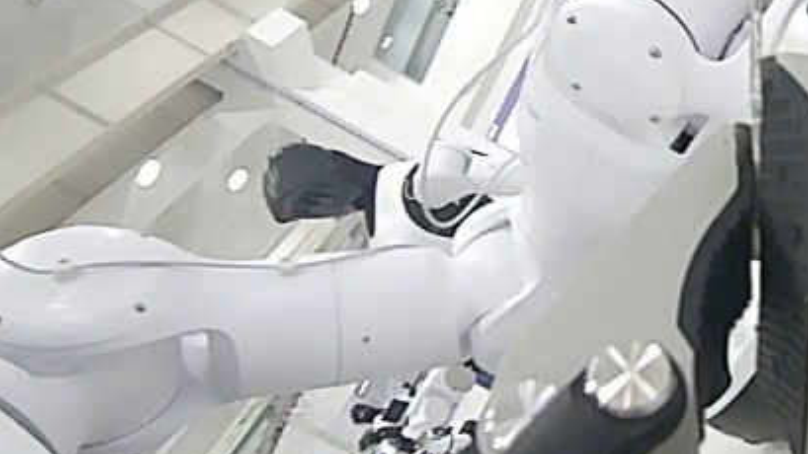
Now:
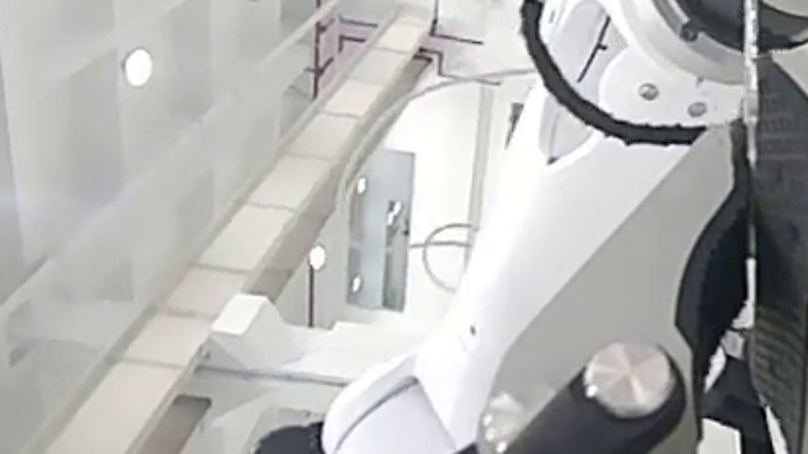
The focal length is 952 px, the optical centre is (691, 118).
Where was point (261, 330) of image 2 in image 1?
[290, 50]
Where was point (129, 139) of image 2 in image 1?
out of view
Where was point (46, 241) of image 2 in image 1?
out of view
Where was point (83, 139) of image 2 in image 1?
out of view
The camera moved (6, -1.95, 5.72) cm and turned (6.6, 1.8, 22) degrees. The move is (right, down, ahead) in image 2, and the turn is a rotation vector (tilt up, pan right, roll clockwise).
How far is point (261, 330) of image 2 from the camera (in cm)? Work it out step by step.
Match in image 1: (290, 50)
Lens distortion: too large to triangulate
Estimated depth ~ 495.0 cm
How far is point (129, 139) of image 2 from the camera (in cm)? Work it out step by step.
Match in image 1: out of view, so can't triangulate
Estimated depth ~ 488.9 cm
